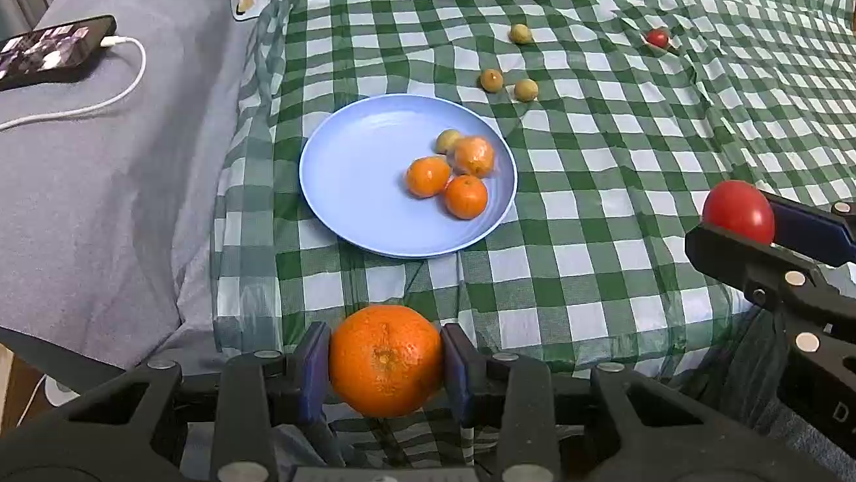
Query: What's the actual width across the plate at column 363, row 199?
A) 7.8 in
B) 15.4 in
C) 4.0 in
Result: A)
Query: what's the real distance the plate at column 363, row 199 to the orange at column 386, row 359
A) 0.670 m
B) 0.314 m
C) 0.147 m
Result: B)
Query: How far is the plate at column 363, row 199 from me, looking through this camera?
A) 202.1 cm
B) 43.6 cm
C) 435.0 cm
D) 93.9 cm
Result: B)
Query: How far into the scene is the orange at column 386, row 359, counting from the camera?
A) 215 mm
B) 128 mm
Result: B)
